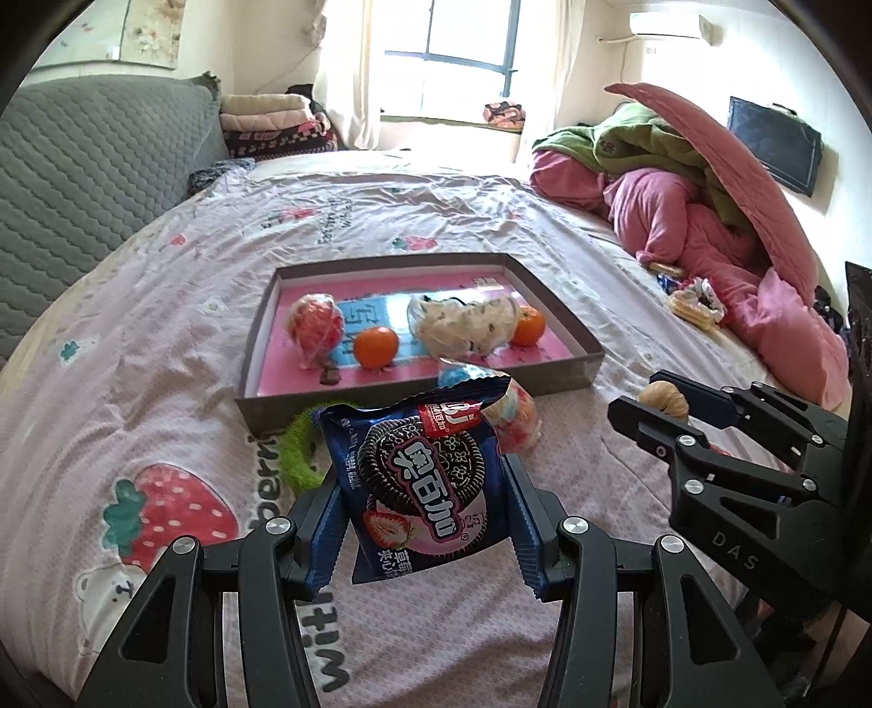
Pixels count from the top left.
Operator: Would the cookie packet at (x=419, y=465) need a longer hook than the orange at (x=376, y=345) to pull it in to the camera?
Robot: no
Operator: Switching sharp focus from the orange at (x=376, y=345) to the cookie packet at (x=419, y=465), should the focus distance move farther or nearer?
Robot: nearer
